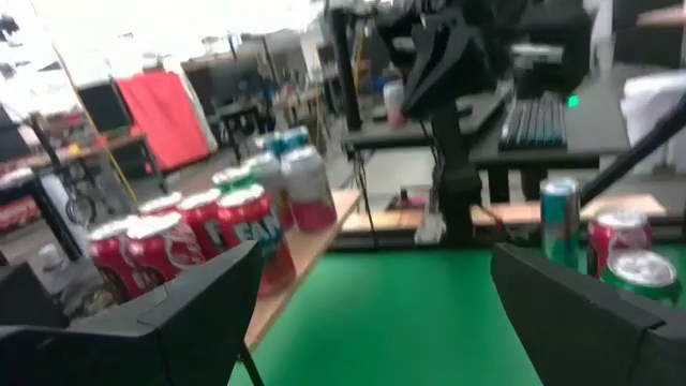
> Were the photo printed and hung upside down on a wall, which of the red Coke can located at (198, 205) or the green can located at (639, 271) would be seen nearer the floor?
the red Coke can
> Which direction of camera yaw, left or right, would take the Coca-Cola can located at (163, 248) farther from the middle of the image?
right
> To keep the Coca-Cola can located at (163, 248) from colliding with the green can located at (639, 271), which sideways direction in the image should it not be moved, left or right?
right
> If someone wants to set a spoon beside the red Coke can located at (198, 205) on the same side as the gripper, which side, left or right, in the camera's view should they use?
right
> Mirror this picture across its horizontal midline: is the green can located at (639, 271) now right or left of centre?
right
> Were the photo printed and hung upside down on a wall, which of the green can located at (639, 271) or the red Coke can located at (198, 205) would be seen nearer the floor?
the red Coke can
